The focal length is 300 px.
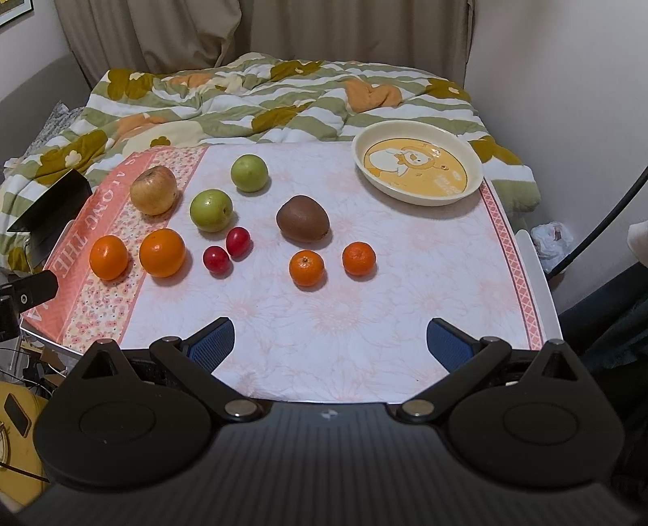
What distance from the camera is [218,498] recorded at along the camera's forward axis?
0.03 m

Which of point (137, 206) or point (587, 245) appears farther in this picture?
point (587, 245)

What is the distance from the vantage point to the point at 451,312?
0.30 m

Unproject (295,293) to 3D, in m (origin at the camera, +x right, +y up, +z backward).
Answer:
(-0.034, -0.047, -0.315)

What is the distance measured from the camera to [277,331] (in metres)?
0.29

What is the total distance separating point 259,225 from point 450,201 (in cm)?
24.3

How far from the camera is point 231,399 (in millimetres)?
60

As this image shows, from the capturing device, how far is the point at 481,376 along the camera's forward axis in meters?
0.07

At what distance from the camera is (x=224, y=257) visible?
0.32m

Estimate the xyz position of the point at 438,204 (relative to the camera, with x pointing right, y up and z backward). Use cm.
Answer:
(14.4, 5.8, -37.4)

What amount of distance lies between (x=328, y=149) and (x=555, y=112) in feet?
2.48

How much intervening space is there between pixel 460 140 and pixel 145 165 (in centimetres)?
55.1

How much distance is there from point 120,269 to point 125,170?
0.24 m

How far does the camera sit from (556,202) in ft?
2.37

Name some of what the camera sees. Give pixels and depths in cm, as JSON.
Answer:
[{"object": "empty cream dish", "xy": [417, 163], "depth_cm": 44.3}, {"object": "pink-and-white tablecloth", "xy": [405, 291], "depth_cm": 31.4}, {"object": "yellow-brown apple", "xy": [154, 189], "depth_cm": 35.0}, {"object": "brown kiwi", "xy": [303, 218], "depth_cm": 33.4}]

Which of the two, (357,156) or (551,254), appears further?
(551,254)

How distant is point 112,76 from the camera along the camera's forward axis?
34.97 inches

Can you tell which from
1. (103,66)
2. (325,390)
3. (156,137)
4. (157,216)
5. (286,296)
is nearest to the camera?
(325,390)
